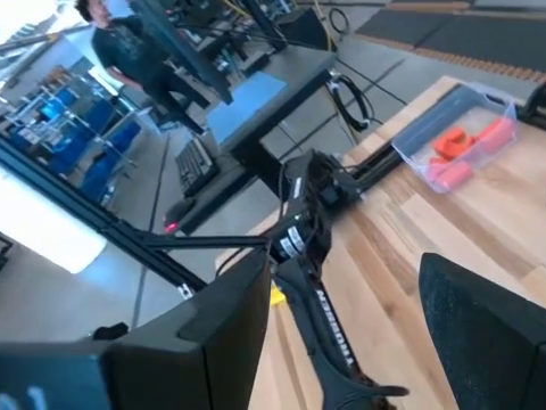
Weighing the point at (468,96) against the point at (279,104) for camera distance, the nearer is the point at (468,96).
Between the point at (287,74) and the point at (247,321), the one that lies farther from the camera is the point at (287,74).
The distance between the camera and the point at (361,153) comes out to 90.1 cm.
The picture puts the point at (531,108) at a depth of 60.5 cm.
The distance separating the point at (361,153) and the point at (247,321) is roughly 86.3 cm.
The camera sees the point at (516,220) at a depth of 51.6 cm.
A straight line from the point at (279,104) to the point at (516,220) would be 76.6 cm long.
